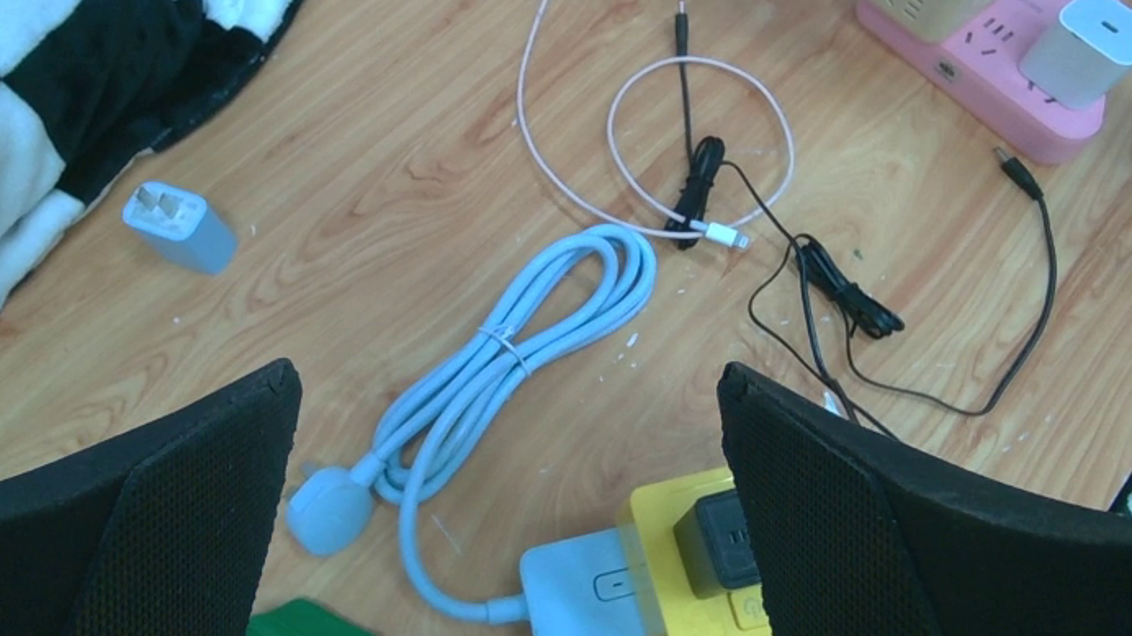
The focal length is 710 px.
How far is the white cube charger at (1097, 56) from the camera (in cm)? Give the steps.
Actual size: about 4.0 cm
Edges: (1056, 23), (1122, 77)
Size in pixels = sqrt((1122 - 1056)^2 + (77 - 23)^2) = 85 px
Distance = focal length * actual size / size in pixels = 710 * 4.0 / 85 = 33.4 cm
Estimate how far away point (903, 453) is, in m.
0.09
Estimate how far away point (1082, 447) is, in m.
0.33
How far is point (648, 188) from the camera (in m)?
0.40
